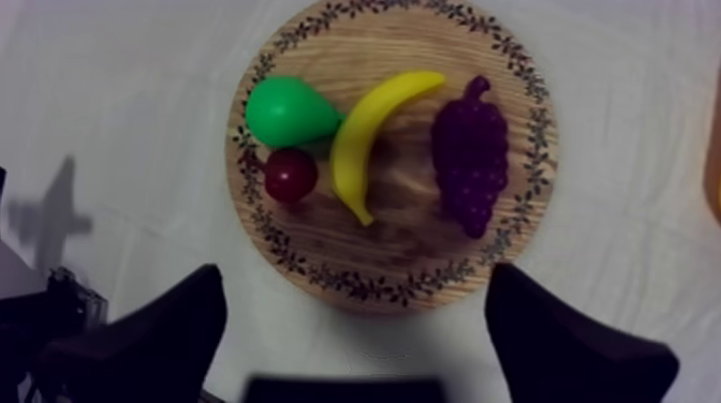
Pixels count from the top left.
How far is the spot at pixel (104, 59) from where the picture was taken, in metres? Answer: The camera is 0.420 metres from the spot at pixel (104, 59).
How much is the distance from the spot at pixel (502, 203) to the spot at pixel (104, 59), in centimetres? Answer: Looks like 48.7 centimetres.
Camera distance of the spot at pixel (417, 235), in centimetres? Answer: It's 36.2 centimetres away.
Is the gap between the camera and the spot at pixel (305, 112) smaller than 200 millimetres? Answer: no
